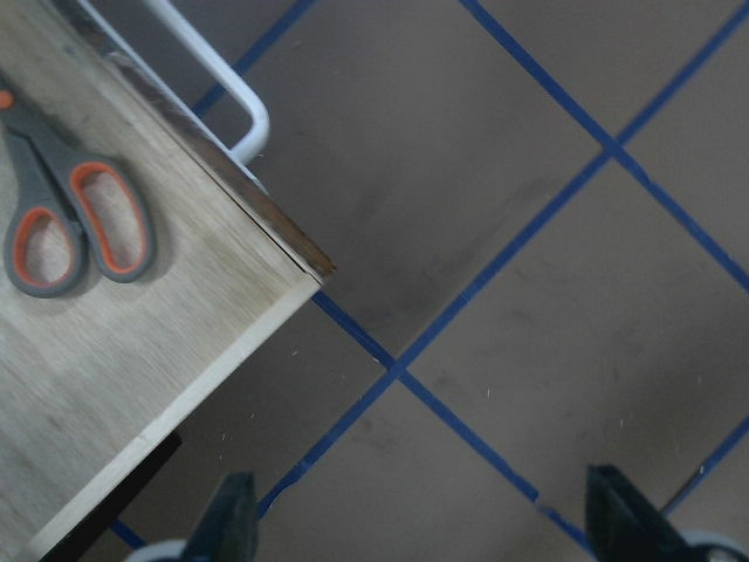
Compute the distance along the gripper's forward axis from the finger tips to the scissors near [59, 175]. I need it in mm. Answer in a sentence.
That'd be 139 mm.
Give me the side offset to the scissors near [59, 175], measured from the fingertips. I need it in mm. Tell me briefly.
Should be 183 mm left.
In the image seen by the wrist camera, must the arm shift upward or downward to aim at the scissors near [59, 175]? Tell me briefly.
Up, in the image.
